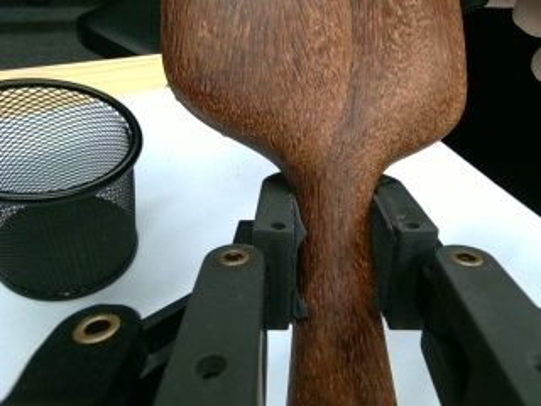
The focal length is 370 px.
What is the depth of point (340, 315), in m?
0.076
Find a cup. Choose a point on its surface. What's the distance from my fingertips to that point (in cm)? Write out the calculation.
Where the fingertips would meet: at (337, 209), depth: about 11.2 cm
Cup: at (44, 137), depth: about 20.8 cm
Forward = object depth - fingertip depth = 20.8 - 11.2 = 9.6 cm
Right of the fingertips: about -15.8 cm
Down from the fingertips: about -3.9 cm
Distance = sqrt(forward^2 + right^2 + down^2) = sqrt(9.6^2 + (-15.8)^2 + (-3.9)^2) = 18.9 cm
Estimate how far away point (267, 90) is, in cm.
8.2
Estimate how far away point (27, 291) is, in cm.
21.6
